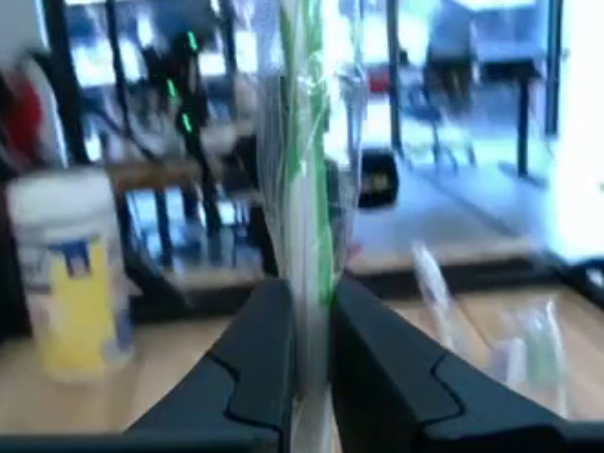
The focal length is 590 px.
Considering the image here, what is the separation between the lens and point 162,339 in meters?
0.70

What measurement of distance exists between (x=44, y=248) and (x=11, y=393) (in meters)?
0.16

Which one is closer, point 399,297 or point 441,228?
point 399,297

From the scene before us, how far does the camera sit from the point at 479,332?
68.2cm

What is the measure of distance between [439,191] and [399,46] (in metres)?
1.36

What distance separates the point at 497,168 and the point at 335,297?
15.541 ft

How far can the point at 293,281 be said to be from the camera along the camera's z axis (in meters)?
0.10

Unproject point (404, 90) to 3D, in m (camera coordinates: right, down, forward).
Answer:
(0.781, -1.051, 4.599)

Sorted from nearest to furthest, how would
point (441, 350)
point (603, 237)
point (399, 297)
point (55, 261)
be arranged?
point (441, 350)
point (55, 261)
point (399, 297)
point (603, 237)

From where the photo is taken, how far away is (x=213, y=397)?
0.211 ft

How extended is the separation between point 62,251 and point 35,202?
55 millimetres

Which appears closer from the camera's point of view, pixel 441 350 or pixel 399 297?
pixel 441 350

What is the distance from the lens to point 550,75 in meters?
4.85

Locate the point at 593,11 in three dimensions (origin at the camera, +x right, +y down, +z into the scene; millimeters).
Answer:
(2266, -1674, 4709)

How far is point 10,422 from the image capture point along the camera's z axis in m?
0.55

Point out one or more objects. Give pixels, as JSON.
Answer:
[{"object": "clear wrapper", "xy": [306, 106]}]

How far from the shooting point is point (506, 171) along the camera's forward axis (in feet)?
14.60

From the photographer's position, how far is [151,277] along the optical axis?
2.382 feet
